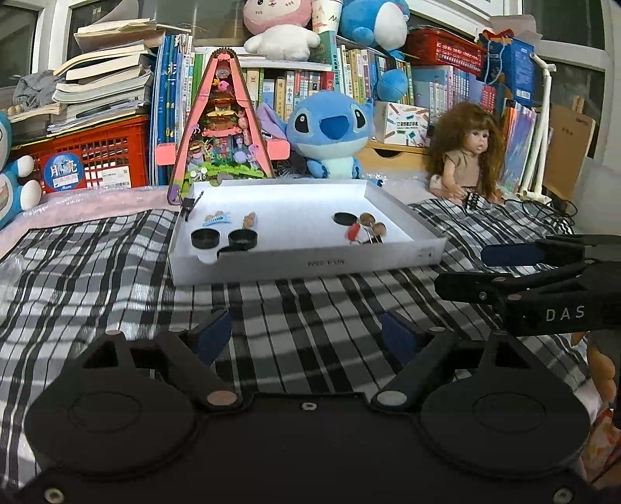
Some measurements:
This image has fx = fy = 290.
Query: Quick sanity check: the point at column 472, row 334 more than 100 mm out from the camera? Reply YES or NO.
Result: YES.
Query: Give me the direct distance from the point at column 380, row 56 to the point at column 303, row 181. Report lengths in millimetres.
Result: Taking depth into account, the point at column 380, row 56 and the point at column 303, row 181 are 392 mm apart.
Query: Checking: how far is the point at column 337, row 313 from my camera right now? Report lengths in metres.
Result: The depth of the point at column 337, row 313 is 0.242 m.
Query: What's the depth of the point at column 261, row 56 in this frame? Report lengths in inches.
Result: The point at column 261, row 56 appears at a camera distance of 18.8 in.
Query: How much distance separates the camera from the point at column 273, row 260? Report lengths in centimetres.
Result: Along the camera's viewing axis, the point at column 273, row 260 is 26.4 cm out.
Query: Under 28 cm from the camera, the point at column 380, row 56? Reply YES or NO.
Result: NO.
